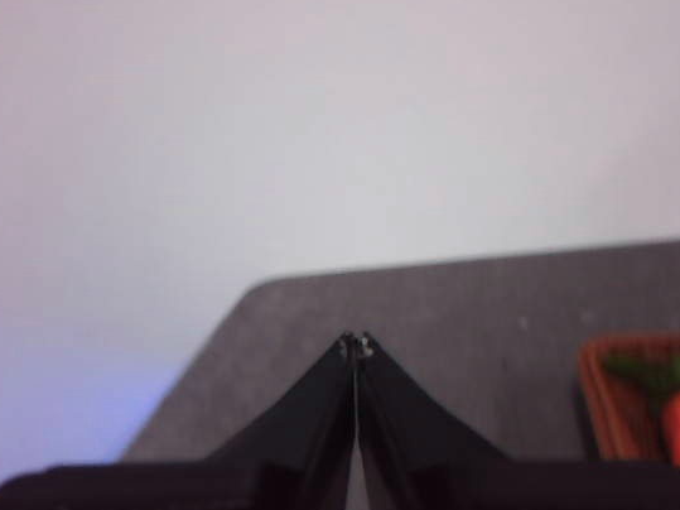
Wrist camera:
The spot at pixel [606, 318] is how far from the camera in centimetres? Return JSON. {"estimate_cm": 59.9}
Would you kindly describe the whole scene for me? A dark gripper reaches up from the bottom of the photo, in front of a grey surface with a pale wall or backdrop behind it. At the right edge, an orange container holds something green and something red. The picture is rather blurry, and there is a bluish glow at the lower left.
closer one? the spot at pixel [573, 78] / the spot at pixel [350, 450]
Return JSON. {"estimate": "spot at pixel [350, 450]"}
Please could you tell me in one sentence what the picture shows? The picture shows a dark gripper in front of a grey surface, with a partly visible orange container holding red and green items on the right.
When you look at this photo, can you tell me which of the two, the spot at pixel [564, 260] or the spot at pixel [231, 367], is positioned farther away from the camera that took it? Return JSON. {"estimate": "spot at pixel [564, 260]"}
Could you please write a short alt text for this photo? A blurry view past a dark gripper toward a grey surface, with an orange container at the right edge.
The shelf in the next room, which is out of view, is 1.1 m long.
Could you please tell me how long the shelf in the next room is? It is 1.1 m long.
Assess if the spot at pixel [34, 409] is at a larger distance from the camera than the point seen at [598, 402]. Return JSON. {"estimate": true}
